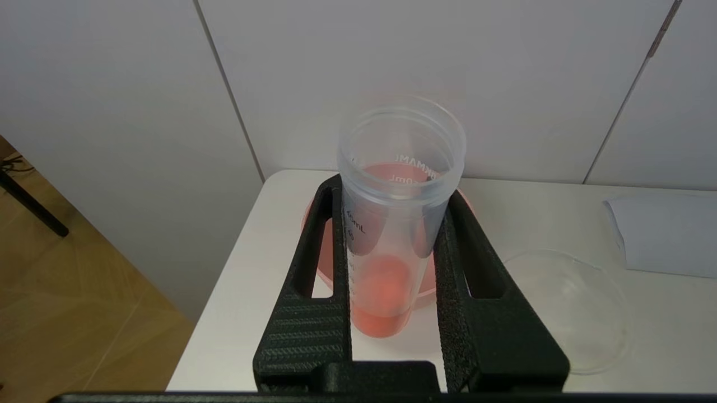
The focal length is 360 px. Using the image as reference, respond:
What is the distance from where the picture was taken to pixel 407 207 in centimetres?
9.5

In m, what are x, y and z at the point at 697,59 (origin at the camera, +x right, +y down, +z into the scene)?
(0.292, -0.119, 0.306)

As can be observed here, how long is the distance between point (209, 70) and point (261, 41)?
0.231ft

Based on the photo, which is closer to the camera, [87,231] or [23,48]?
[23,48]

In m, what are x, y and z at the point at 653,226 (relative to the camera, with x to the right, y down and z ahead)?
(0.302, 0.028, 0.361)

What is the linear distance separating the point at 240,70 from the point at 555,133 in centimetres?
33.7

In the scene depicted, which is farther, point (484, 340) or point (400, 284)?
point (400, 284)

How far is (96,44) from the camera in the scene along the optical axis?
0.37 m

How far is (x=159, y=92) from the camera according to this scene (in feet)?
1.33

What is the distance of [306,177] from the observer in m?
0.47

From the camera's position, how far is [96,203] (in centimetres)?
59.8

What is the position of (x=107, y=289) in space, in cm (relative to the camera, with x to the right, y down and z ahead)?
(-90.0, 32.9, 130.4)

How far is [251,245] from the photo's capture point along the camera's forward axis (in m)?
0.41

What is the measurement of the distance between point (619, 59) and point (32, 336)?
1.70m

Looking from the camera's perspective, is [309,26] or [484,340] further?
[309,26]

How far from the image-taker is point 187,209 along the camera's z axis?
1.887ft

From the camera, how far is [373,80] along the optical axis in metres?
0.37

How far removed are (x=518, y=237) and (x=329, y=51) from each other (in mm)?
269

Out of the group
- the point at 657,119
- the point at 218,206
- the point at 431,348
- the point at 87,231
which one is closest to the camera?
the point at 431,348

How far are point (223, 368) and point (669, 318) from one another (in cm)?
38.9

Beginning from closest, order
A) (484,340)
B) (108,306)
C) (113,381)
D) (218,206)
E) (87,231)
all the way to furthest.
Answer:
(484,340)
(218,206)
(113,381)
(108,306)
(87,231)

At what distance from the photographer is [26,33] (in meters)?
0.37

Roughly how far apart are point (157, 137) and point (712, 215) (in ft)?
2.06
